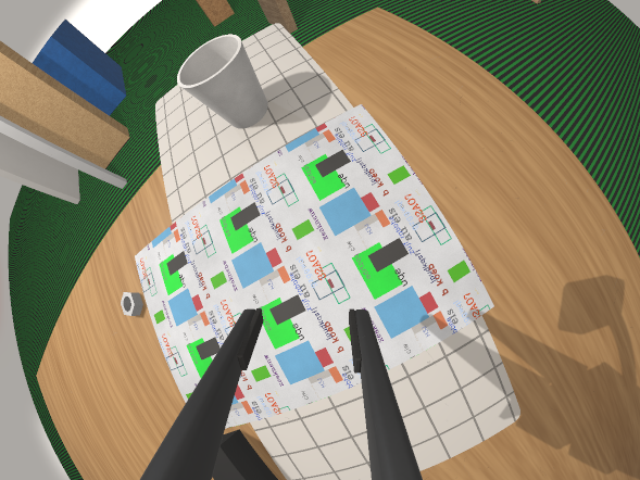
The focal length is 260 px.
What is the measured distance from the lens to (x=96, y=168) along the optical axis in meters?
1.084

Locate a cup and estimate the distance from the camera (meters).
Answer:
[226,86], 0.180 meters

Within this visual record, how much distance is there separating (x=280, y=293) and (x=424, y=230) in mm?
123

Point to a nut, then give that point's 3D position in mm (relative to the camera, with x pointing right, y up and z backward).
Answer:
(136, 303), at (-200, -69, -233)

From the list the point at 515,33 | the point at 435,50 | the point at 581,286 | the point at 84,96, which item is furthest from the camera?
the point at 84,96

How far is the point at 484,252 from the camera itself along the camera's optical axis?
176mm

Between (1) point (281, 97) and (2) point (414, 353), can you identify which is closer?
(2) point (414, 353)

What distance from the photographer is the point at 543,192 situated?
16.9 centimetres

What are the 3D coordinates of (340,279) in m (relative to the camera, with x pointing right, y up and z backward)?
(0.016, -0.030, -0.199)

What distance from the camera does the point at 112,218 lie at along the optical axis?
131.5cm

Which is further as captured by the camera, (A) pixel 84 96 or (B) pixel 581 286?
(A) pixel 84 96

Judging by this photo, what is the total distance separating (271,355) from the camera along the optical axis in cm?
20.0

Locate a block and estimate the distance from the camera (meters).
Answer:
(243,470), 0.157 meters

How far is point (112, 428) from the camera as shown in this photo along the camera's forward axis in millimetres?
232

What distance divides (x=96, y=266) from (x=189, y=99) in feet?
0.867

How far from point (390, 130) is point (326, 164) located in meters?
0.064

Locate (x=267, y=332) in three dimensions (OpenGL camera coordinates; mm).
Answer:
(-43, -76, -204)

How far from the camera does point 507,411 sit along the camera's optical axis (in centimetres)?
14.5

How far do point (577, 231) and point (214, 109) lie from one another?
34.8 cm

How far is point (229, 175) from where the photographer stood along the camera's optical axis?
9.48 inches
